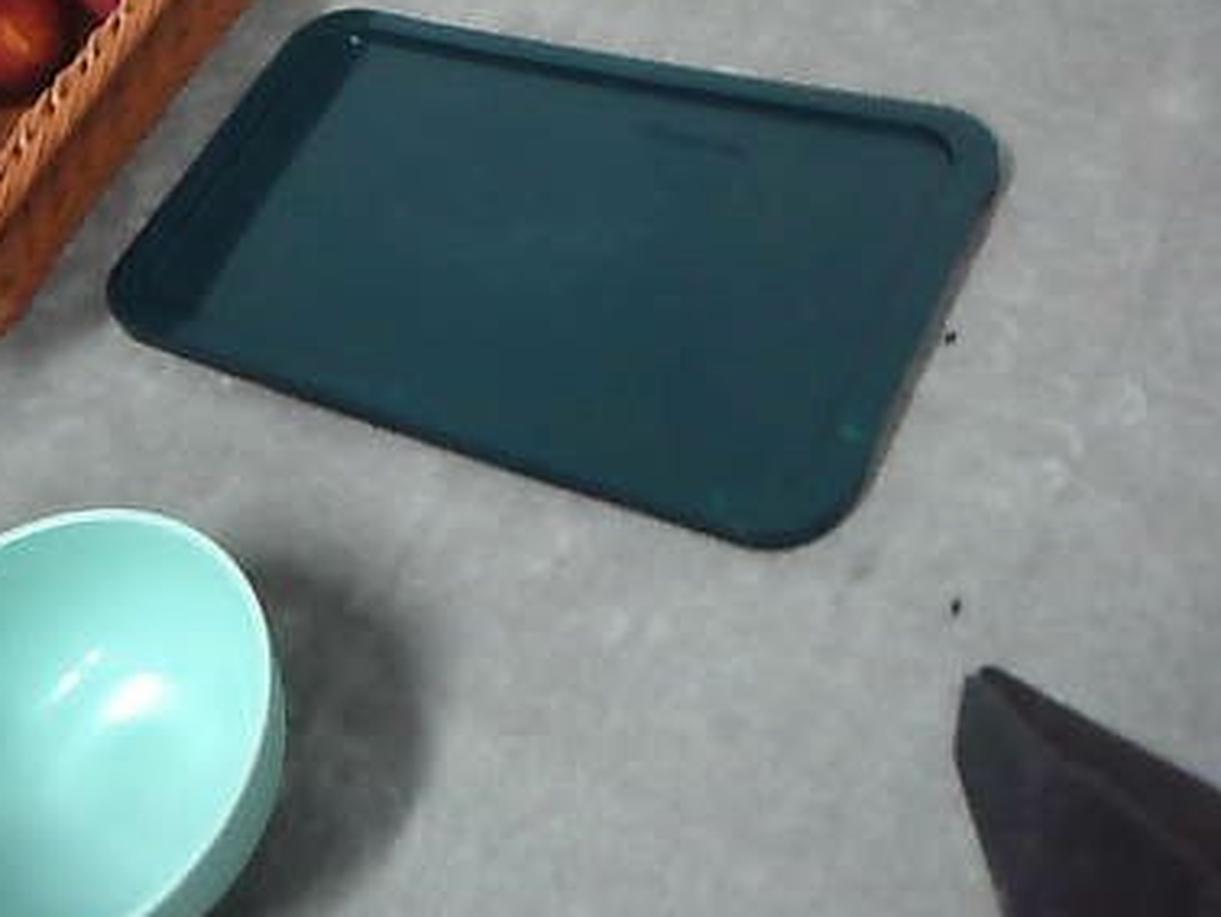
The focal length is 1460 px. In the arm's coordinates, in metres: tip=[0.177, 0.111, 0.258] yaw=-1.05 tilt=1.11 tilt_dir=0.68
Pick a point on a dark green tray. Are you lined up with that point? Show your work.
Dark green tray: pixel (636, 283)
Where the gripper would land if it went straight down: below the image
Offset right in the image ≈ -0.002 m
Offset up in the image ≈ 0.257 m
Image right, in the arm's axes = (cos(yaw), sin(yaw)) = (cos(-1.05), sin(-1.05)) = (0.498, -0.867)
Image up, in the arm's axes = (-sin(yaw), cos(yaw)) = (0.867, 0.498)
Move = offset right * image right + offset up * image up = -0.002 * (0.498, -0.867) + 0.257 * (0.867, 0.498) = (0.222, 0.130) m
Target = tip + move = (0.177, 0.111) + (0.222, 0.130) = (0.399, 0.241) m
Length of the move = sqrt(0.222^2 + 0.130^2) = 0.257 m
Lined up (within 0.02 m)? 0.257 >= 0.02, so no
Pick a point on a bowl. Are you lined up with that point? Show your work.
Bowl: pixel (76, 678)
Where the gripper would land if it went straight down: below the image
Offset right in the image ≈ -0.169 m
Offset up in the image ≈ 0.143 m
Image right, in the arm's axes = (cos(yaw), sin(yaw)) = (cos(-1.05), sin(-1.05)) = (0.498, -0.867)
Image up, in the arm's axes = (-sin(yaw), cos(yaw)) = (0.867, 0.498)
Move = offset right * image right + offset up * image up = -0.169 * (0.498, -0.867) + 0.143 * (0.867, 0.498) = (0.040, 0.218) m
Target = tip + move = (0.177, 0.111) + (0.040, 0.218) = (0.217, 0.329) m
Length of the move = sqrt(0.040^2 + 0.218^2) = 0.222 m
Lined up (within 0.02 m)? 0.222 >= 0.02, so no
